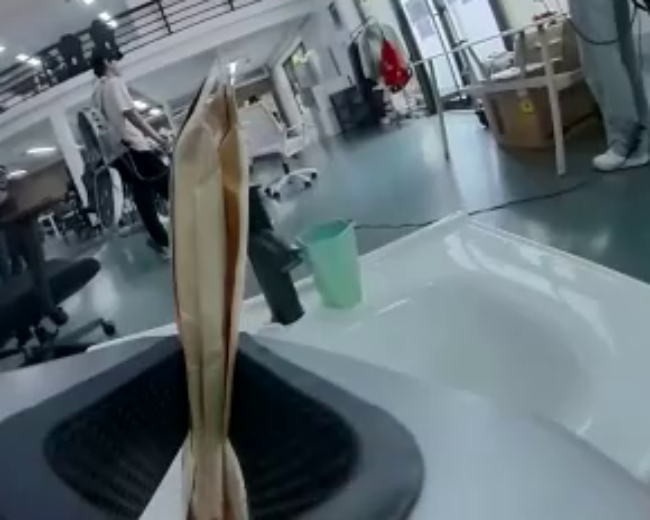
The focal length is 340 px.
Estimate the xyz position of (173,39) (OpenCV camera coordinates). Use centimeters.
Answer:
(-242.9, -375.3, 455.0)

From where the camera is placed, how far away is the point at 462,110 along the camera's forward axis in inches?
147.36

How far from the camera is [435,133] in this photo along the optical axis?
3252mm

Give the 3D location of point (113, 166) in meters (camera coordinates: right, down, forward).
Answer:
(-1.298, -0.539, 1.764)

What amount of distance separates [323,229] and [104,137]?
195.3cm

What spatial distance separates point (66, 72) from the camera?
4.37 metres

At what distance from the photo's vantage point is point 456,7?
2.97 metres

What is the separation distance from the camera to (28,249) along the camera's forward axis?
80.6 centimetres

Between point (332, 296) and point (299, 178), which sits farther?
point (299, 178)

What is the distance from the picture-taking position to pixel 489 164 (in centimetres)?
209.4

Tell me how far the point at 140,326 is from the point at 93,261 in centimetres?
55.6

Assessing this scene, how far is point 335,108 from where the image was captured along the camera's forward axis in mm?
5574

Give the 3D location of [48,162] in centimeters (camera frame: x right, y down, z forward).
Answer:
(-563.8, -178.2, 523.0)

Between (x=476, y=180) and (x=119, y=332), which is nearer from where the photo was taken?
(x=119, y=332)

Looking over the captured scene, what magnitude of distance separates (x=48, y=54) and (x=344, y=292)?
7341 millimetres

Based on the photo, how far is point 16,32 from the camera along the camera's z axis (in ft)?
12.40

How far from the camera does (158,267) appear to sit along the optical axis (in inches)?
86.70

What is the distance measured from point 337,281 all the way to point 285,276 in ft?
0.20

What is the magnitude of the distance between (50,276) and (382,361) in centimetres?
107.4

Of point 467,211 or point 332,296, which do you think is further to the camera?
point 467,211

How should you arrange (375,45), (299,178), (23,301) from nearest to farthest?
(23,301), (299,178), (375,45)

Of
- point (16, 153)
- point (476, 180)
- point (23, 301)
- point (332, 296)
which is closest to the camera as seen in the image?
point (332, 296)

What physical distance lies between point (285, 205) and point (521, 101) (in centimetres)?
179.8
